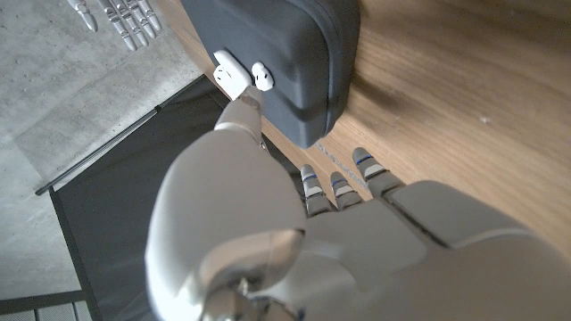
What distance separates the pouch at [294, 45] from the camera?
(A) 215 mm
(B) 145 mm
B
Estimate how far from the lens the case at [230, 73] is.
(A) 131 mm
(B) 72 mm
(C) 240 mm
C
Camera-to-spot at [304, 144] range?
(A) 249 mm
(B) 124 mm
A
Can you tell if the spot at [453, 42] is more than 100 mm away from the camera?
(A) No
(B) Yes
B
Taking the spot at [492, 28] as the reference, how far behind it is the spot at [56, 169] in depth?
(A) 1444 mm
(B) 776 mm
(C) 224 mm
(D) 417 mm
B
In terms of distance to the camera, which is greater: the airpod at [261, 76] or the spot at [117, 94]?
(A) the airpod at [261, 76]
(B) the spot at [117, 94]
B
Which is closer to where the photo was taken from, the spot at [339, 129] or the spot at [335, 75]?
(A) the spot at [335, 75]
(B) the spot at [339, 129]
A
